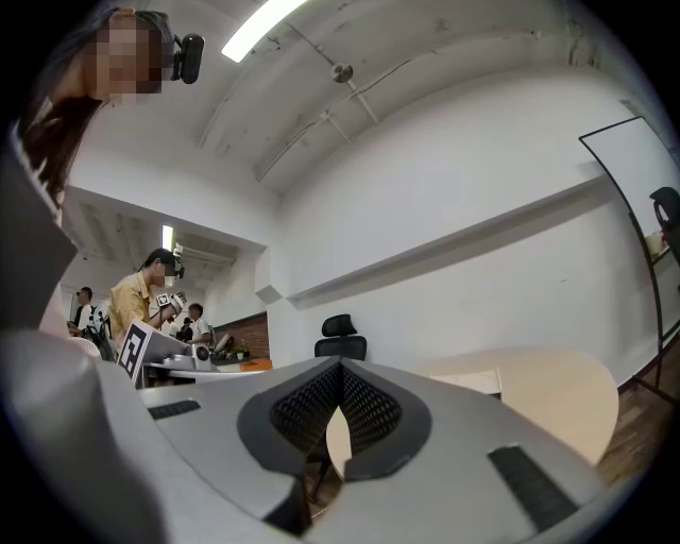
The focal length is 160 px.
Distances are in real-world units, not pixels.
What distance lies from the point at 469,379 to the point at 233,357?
9.106 ft

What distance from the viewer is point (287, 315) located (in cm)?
163.1

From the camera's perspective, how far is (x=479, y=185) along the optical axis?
0.732m

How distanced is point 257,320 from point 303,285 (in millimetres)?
1419

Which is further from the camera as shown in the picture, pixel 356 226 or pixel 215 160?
pixel 215 160

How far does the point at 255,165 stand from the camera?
1.837 meters

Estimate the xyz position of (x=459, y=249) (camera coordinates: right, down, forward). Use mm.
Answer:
(783, -158, 902)

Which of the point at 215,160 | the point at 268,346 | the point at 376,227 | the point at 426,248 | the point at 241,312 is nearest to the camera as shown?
the point at 426,248

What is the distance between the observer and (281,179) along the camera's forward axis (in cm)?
194.4

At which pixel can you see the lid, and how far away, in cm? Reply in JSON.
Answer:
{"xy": [468, 380], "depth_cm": 36.6}

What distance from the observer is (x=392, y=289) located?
3.758 feet

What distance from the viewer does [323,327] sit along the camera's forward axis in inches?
53.79

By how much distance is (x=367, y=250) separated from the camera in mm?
1167

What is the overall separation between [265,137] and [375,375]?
2.427 meters

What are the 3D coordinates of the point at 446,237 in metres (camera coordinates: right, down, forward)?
(0.656, -0.220, 0.866)

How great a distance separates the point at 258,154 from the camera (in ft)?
5.604

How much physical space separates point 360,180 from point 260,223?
49.74 inches

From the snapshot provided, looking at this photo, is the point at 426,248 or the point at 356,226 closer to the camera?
the point at 426,248
